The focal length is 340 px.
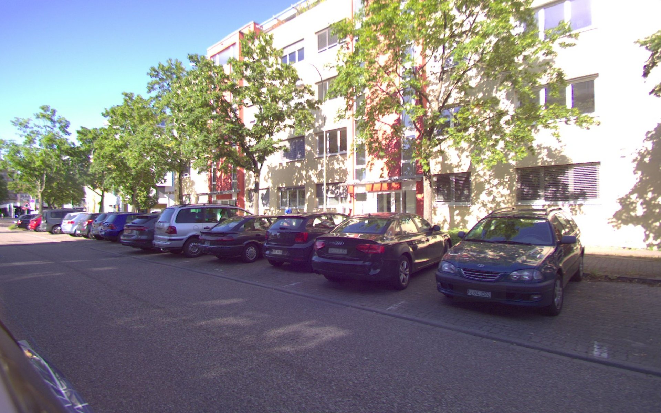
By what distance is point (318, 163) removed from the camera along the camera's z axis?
23.0m

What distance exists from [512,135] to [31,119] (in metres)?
43.8

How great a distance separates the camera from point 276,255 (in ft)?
27.8

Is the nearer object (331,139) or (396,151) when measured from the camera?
(396,151)

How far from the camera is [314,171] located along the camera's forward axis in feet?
76.2

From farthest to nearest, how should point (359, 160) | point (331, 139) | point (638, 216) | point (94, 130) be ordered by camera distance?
point (94, 130)
point (331, 139)
point (359, 160)
point (638, 216)

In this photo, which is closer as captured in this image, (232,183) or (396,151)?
(396,151)

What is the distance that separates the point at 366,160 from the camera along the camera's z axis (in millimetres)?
19816

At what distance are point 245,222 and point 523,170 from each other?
12.4 meters

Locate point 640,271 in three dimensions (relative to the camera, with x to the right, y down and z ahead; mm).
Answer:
(6357, 1290, 6932)

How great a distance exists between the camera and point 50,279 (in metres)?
7.70

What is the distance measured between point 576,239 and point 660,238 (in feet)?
34.4

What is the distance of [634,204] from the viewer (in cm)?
1262

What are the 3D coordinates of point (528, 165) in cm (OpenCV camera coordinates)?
(880, -170, 1487)

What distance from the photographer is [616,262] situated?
8238 millimetres

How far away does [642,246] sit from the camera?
12457 mm

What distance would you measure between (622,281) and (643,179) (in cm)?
853

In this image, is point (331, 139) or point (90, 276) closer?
point (90, 276)

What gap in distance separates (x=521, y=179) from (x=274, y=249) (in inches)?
478

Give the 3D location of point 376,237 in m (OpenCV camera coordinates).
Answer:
(0.90, 0.56, 6.02)

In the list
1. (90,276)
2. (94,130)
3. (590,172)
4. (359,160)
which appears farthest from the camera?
(94,130)

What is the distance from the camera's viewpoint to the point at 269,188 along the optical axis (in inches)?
1038

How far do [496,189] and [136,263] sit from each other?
14.8 m
